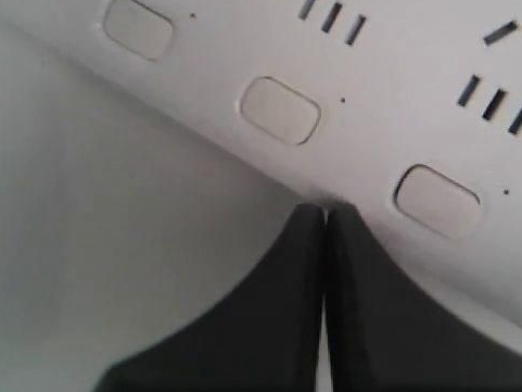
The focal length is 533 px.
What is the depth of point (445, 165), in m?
0.121
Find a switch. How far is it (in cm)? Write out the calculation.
Location: (281, 110)
Edge pixels: (245, 90), (313, 131)
Apparent size = √((313 − 245)² + (131 − 90)²) = 79 px
Actual size ≈ 1.9 cm
Distance = focal length × actual size ÷ apparent size = 533 × 1.9 ÷ 79 = 12.8 cm
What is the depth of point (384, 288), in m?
0.081
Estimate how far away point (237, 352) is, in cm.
6.0
